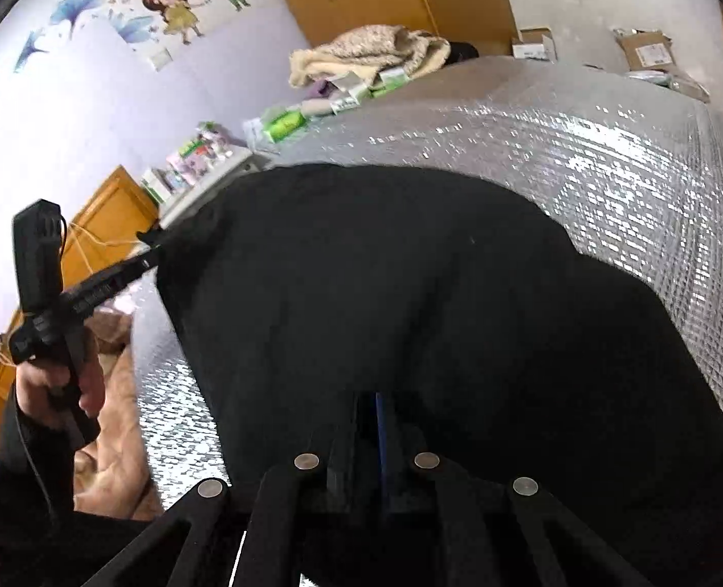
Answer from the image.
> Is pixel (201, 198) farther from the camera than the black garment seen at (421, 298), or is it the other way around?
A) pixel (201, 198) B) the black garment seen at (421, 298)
A)
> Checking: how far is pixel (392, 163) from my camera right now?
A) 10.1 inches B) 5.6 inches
A)
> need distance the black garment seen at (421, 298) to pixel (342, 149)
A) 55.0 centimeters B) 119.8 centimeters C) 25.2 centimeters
C)
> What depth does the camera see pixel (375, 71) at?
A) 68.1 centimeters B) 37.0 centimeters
A)
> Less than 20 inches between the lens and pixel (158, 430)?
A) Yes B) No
A)
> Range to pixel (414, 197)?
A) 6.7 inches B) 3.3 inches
A)
